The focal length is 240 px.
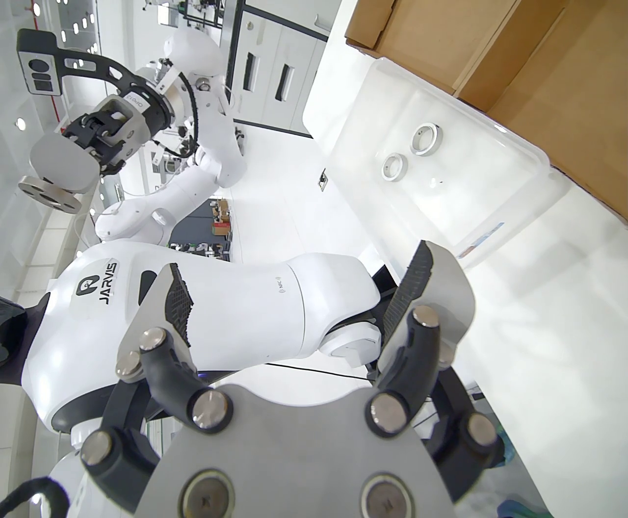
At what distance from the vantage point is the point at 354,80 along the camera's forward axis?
0.531m

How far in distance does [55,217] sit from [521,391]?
604.6cm

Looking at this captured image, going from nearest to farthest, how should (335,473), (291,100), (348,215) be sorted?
(335,473)
(291,100)
(348,215)

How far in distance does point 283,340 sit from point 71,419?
31.9 centimetres

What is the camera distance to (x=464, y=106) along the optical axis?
0.233 metres

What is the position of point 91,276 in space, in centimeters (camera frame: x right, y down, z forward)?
(-30.7, 3.8, 33.7)

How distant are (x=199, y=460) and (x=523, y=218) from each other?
36.5 cm

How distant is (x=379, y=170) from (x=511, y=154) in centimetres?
23.2

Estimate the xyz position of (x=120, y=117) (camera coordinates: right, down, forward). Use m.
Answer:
(-0.194, -0.144, 0.245)

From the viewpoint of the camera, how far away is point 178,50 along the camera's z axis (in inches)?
11.39

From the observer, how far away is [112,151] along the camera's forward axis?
242 millimetres

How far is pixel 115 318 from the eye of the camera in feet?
1.018

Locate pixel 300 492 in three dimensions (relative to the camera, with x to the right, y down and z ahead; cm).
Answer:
(0.0, 5.0, 4.6)

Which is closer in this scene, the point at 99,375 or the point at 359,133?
the point at 99,375

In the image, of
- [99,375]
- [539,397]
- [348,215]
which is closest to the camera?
[539,397]

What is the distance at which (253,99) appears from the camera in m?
0.871

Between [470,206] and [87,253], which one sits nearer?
[470,206]

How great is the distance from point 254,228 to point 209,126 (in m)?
3.112

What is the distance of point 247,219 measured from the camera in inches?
147.76

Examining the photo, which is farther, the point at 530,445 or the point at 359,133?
the point at 359,133

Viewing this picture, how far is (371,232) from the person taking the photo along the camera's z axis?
366 mm

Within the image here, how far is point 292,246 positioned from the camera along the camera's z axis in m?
2.475

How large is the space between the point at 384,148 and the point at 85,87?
21.028 feet
